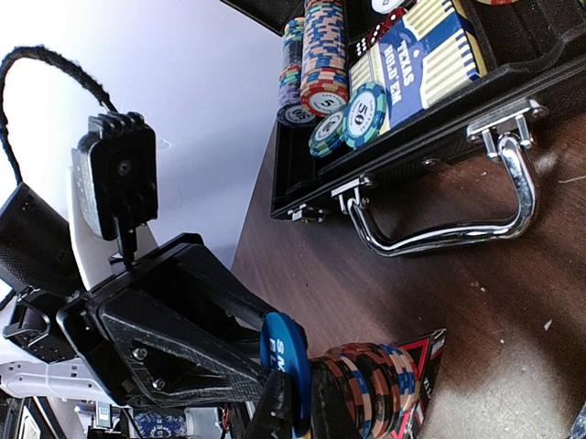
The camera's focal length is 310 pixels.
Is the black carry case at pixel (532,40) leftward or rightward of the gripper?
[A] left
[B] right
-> B
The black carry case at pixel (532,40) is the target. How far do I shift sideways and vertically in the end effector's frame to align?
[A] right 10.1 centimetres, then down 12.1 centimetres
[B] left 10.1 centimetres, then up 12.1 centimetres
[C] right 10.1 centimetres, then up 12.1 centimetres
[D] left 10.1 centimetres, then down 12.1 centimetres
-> C
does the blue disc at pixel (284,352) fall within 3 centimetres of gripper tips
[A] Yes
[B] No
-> A
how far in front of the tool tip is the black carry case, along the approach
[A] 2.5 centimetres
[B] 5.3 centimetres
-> B
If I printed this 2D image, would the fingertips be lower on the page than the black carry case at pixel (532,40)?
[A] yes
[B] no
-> A
